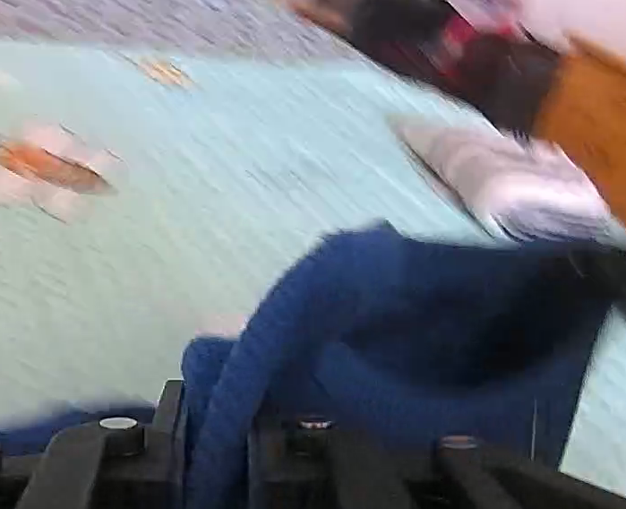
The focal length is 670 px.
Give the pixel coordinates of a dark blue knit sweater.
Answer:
(439, 332)

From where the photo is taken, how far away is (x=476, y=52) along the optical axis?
1936 millimetres

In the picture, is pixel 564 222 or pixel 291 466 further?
pixel 564 222

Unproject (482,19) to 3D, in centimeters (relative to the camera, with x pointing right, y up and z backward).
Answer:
(60.8, 80.4, -217.5)

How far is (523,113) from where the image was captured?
1699mm

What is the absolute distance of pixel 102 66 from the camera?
33.36 inches

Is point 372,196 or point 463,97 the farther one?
point 463,97

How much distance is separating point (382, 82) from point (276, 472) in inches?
46.34

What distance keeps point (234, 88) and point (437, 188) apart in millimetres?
328

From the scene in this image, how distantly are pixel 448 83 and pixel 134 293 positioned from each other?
162.5cm

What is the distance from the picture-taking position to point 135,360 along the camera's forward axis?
404 millimetres

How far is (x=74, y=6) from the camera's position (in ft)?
3.571

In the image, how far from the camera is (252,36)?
124.6cm

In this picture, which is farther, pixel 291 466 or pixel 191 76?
pixel 191 76

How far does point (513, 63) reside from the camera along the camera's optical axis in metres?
1.651

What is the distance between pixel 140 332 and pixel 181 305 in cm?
5.1

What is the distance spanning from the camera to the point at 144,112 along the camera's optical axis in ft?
2.479

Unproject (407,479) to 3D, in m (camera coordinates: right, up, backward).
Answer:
(0.014, -0.032, -0.090)
